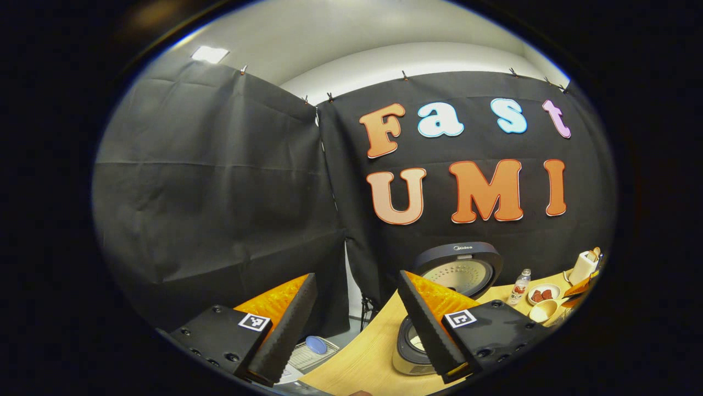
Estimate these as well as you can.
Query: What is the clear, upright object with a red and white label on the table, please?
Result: A plastic bottle.
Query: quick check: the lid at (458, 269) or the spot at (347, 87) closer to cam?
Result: the lid at (458, 269)
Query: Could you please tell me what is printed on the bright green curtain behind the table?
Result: The curtain is actually black, and the words on it are made of separate colourful letters spelling "Fast UMI".
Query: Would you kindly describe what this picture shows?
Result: A fisheye view past two orange and black gripper fingers shows a wooden table with an open rice cooker, a bottle and some dishes, in front of black curtains bearing colourful letters.
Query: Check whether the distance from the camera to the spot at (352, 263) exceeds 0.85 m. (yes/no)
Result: yes
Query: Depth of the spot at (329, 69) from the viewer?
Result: 1.286 m
